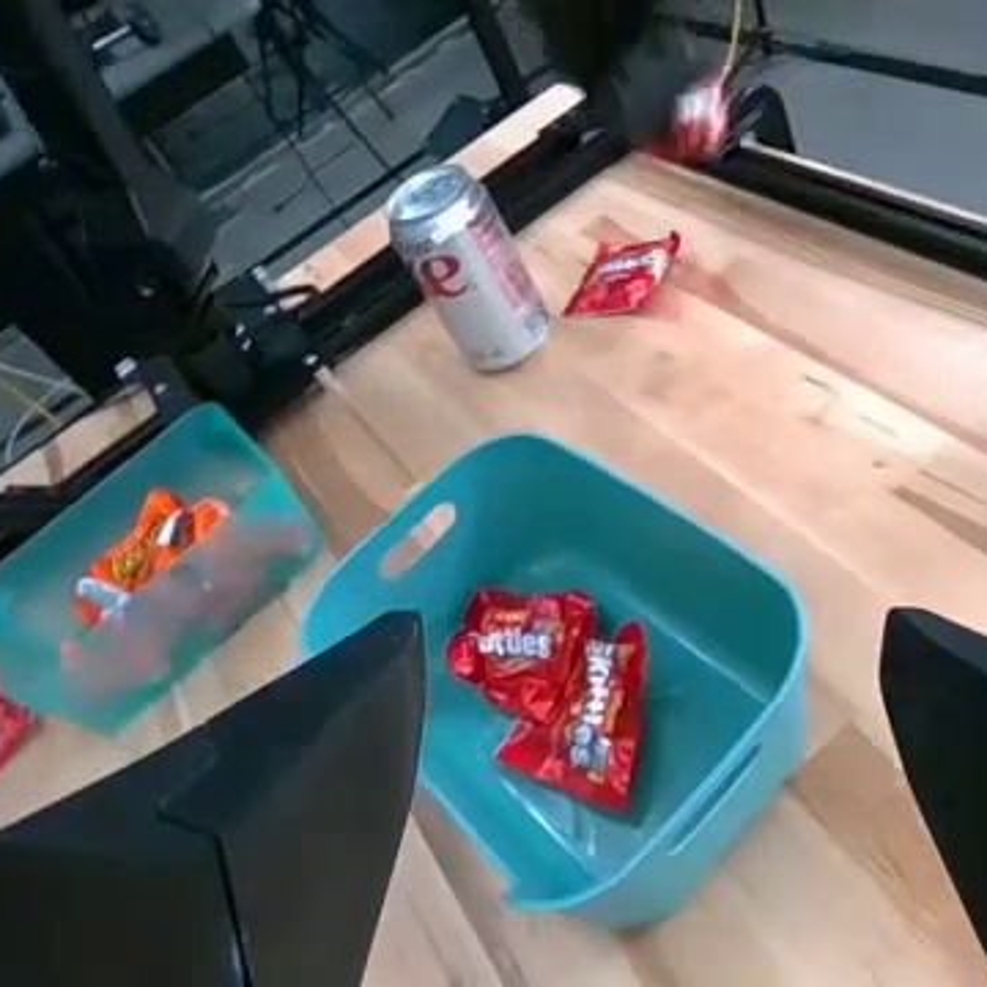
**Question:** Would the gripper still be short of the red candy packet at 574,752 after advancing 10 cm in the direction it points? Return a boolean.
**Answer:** True

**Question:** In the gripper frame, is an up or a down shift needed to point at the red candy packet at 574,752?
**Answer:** Down.

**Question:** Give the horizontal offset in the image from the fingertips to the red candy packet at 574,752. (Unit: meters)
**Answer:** Left 0.014 m.

